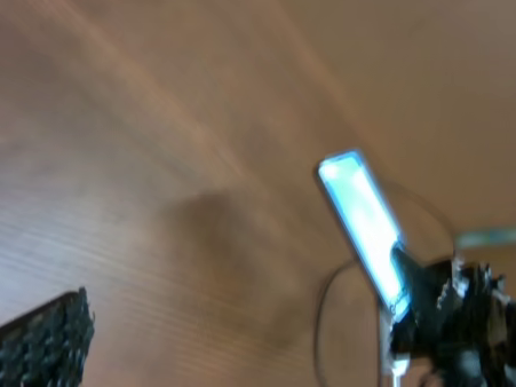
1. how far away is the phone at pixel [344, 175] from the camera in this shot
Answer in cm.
About 36.2cm.
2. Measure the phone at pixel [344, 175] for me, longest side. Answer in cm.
15.7cm or so.
